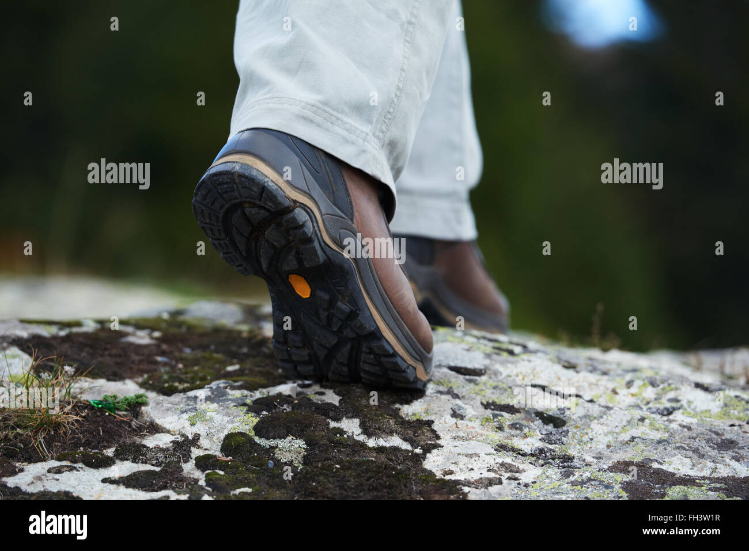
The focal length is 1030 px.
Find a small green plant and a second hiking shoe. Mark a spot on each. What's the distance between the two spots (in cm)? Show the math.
Small green plant: at (120, 403), depth ~ 79.0 cm
Second hiking shoe: at (309, 261), depth ~ 76.8 cm
Difference in the image plane ~ 18.1 cm
Depth difference = 79.0 - 76.8 = 2.2 cm
Distance = sqrt(difference in the image plane**2 + depth difference**2) = sqrt(18.1**2 + 2.2**2) = 18.2 cm
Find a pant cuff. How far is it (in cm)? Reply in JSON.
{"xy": [317, 133], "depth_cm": 76.9}
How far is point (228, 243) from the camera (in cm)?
78.5
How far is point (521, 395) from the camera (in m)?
0.877
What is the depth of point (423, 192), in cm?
104.4
